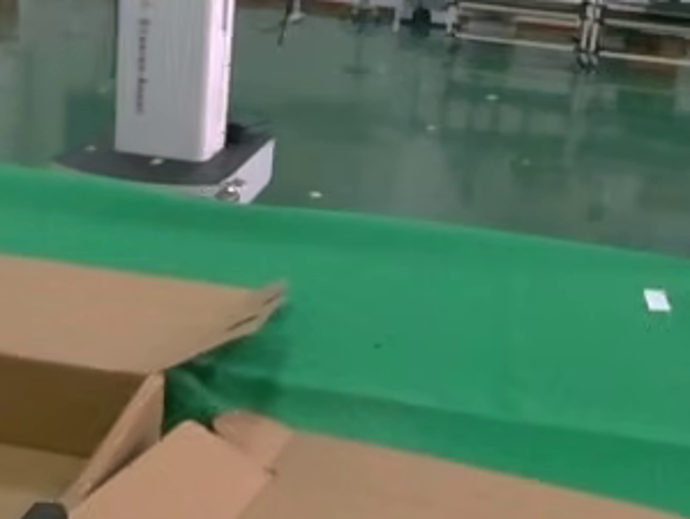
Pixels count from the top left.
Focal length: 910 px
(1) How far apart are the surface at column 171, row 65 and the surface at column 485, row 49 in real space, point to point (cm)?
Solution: I get 364.9 centimeters.
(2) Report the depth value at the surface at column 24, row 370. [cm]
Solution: The camera is 46.8 centimeters from the surface at column 24, row 370.
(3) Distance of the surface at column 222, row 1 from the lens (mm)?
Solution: 2511 millimeters.
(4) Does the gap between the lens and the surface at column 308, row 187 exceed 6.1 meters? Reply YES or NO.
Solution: NO.
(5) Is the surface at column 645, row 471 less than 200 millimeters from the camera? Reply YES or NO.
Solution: NO.
